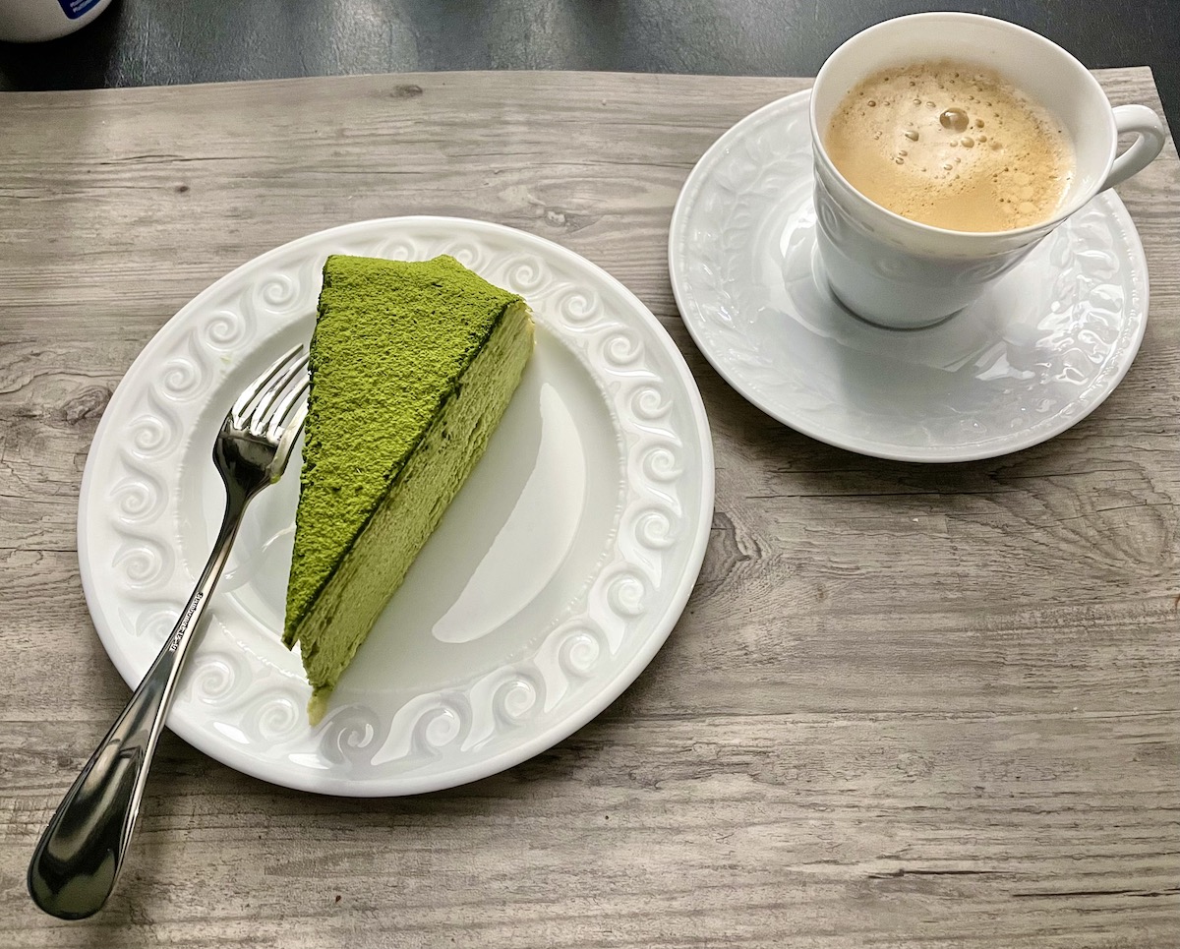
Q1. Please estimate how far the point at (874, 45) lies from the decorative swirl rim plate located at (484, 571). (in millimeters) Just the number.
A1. 197

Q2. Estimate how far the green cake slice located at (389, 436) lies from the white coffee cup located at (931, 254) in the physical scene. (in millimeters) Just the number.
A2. 162

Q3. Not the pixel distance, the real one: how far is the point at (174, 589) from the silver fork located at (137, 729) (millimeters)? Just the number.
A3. 44

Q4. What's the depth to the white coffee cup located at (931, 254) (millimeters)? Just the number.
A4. 369

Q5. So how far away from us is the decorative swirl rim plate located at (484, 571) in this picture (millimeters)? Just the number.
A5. 389

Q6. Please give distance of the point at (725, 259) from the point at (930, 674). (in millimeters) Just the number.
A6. 148

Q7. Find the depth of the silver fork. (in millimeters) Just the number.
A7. 350

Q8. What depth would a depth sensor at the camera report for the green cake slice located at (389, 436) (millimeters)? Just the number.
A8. 374

